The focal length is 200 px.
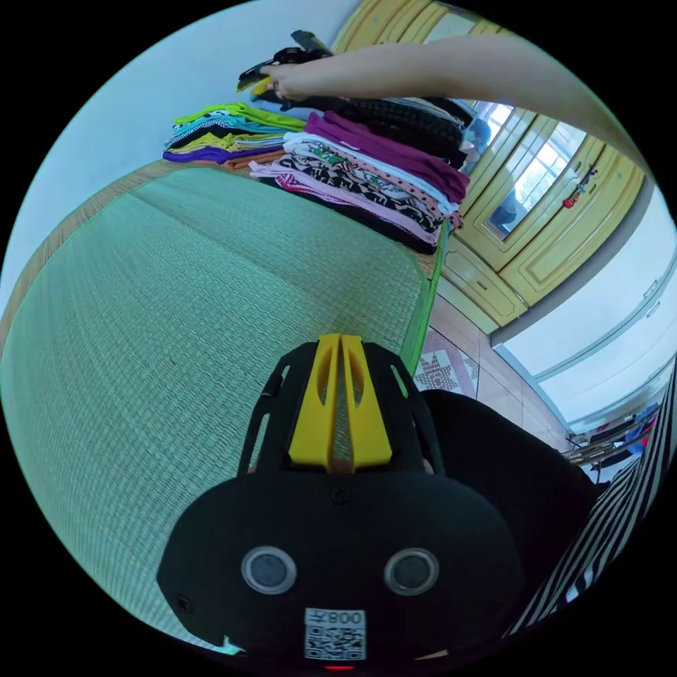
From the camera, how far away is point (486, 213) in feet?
2.69

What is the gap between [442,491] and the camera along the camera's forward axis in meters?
0.04

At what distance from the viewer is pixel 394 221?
13.77 inches

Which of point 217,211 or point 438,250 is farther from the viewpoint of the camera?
point 438,250

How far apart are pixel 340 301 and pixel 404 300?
0.336ft

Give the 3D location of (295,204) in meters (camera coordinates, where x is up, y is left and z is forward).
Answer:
(0.284, 0.092, 0.339)

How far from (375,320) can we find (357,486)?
0.696ft

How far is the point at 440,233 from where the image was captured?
387 millimetres

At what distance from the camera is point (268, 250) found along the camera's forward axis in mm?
254

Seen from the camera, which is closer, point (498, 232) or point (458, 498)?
point (458, 498)

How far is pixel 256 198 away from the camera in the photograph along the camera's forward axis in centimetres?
31.8

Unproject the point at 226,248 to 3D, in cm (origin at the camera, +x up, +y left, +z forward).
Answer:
(13.5, 16.2, 23.5)

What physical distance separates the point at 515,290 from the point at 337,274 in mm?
1569

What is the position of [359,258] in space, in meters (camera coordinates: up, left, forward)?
(0.137, -0.029, 0.299)

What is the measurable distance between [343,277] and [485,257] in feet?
4.23

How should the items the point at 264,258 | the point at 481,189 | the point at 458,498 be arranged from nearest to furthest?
1. the point at 458,498
2. the point at 264,258
3. the point at 481,189

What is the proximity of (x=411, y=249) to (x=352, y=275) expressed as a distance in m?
0.19

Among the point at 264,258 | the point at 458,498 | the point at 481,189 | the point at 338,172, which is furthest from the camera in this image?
the point at 481,189

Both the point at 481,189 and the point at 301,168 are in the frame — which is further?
the point at 481,189

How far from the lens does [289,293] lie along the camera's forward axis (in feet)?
0.74

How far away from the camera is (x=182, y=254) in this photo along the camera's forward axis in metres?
0.21

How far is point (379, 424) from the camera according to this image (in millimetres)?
71

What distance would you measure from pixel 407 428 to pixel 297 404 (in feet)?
0.15
